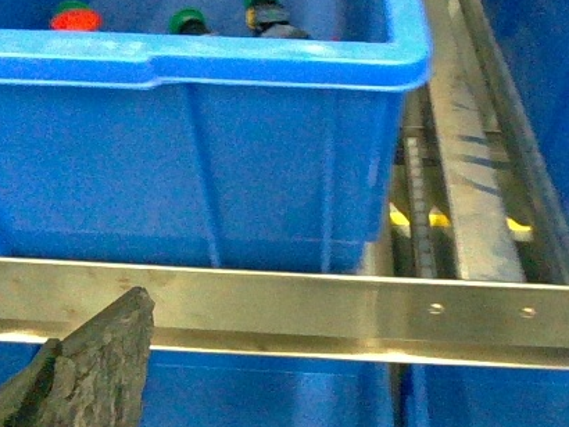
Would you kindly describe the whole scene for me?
The view is filled mostly by blue plastic surfaces and shiny metal rails, with one rail running across the front and others running back on the right. A few small items with red, green and dark parts can be seen at the top, beyond the bin's rim, and some yellow patches show between the rails. A dark, rough-textured object, possibly part of the gripper, reaches in from the lower left.
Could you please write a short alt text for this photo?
A blue plastic bin sits behind a horizontal metal rail, with a dark textured object in the lower left corner.
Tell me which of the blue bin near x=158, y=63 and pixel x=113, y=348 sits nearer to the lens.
Going with pixel x=113, y=348.
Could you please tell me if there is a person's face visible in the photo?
No, there is no person's face visible in the photo.
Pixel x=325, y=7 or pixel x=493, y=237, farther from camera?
pixel x=325, y=7
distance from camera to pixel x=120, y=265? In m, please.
I'd say 0.296 m.
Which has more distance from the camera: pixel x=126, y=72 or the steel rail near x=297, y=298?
The steel rail near x=297, y=298 sits farther back.
